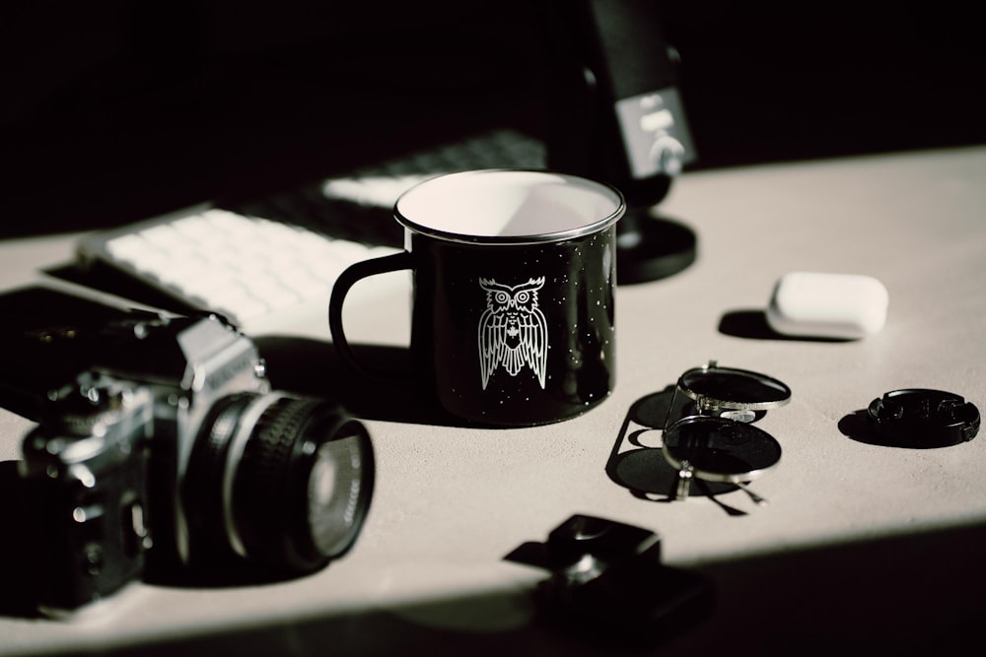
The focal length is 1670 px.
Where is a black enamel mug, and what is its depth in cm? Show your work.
Position in the image: (504, 294)
Opposite edges: (480, 172), (533, 424)
Size in the image = √((533 - 480)² + (424 - 172)²) = 258 px
True size ≈ 9.9 cm
Distance from the camera = focal length · true size / size in the image = 1670 · 9.9 / 258 = 64.1 cm
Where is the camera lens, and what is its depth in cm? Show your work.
Position in the image: (278, 481)
Opposite edges: (183, 487), (373, 475)
Size in the image = √((373 - 183)² + (487 - 475)²) = 190 px
True size ≈ 6.3 cm
Distance from the camera = focal length · true size / size in the image = 1670 · 6.3 / 190 = 55.4 cm
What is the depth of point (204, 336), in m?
0.572
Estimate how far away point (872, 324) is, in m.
0.719
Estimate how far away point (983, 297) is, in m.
0.763
